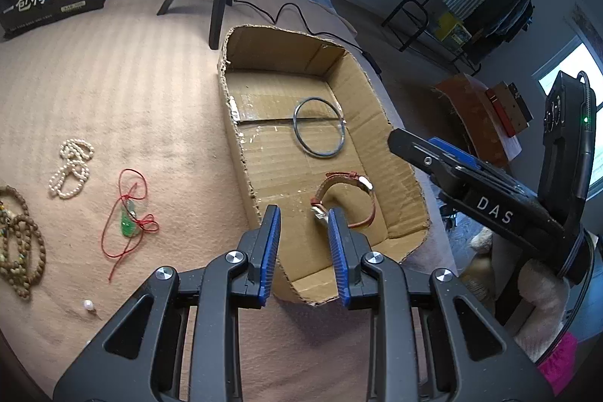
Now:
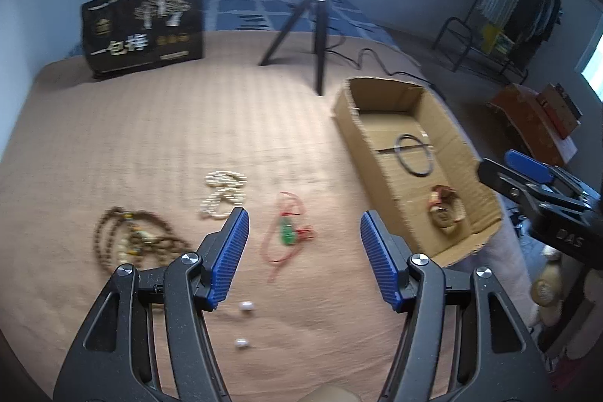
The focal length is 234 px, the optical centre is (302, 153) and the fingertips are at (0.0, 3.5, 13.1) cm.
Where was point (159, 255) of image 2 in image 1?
[17, 238]
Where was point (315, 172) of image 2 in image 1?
[173, 143]
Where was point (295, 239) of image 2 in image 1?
[135, 231]
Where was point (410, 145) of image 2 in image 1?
[313, 117]
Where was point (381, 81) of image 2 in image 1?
[283, 33]
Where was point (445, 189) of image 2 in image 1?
[346, 179]
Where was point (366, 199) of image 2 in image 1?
[234, 184]
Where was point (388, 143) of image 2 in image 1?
[282, 112]
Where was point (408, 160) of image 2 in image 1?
[307, 136]
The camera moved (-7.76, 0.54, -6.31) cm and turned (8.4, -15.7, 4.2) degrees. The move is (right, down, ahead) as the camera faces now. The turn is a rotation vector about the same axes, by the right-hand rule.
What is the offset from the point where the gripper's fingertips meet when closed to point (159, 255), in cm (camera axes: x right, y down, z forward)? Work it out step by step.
Match in image 1: (17, 238)
Lens distortion: too large to triangulate
Depth by eye ~ 18.1 cm
Right of the camera ~ -14.0 cm
Down from the camera ~ 10.0 cm
Offset = (right, down, depth) - fingertips = (-14.0, 10.0, 18.1) - (0.0, 3.5, 13.1) = (-14.0, 6.5, 5.0) cm
Is that point where the fingertips would close? no
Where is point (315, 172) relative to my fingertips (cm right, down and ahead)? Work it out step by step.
Match in image 1: (173, 143)
Lens distortion: too large to triangulate
Depth by eye ~ 28.0 cm
Right of the camera = (x - centre x) * depth / focal length = (315 - 302) * 28.0 / 234 = 1.6 cm
Down from the camera = (y - centre y) * depth / focal length = (172 - 153) * 28.0 / 234 = 2.3 cm
Offset = (right, down, depth) - fingertips = (1.6, 2.3, 28.0) - (0.0, 3.5, 13.1) = (1.6, -1.2, 14.9) cm
Is that point where the fingertips would close? no
